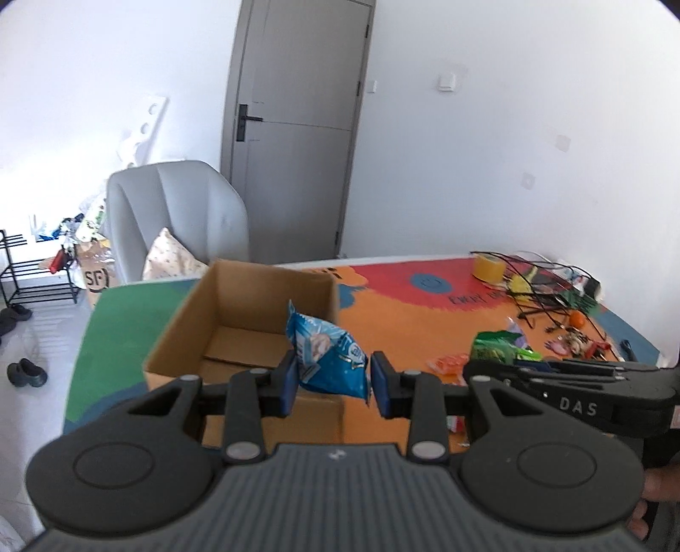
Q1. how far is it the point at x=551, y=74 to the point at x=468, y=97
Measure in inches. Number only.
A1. 17

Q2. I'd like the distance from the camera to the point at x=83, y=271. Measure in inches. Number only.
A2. 52

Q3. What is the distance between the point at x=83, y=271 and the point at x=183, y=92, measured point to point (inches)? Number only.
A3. 46

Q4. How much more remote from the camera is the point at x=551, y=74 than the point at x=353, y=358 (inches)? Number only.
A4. 23

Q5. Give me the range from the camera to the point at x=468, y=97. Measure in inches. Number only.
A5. 44

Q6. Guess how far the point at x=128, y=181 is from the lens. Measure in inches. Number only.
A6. 27

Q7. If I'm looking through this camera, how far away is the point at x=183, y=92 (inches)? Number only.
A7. 56

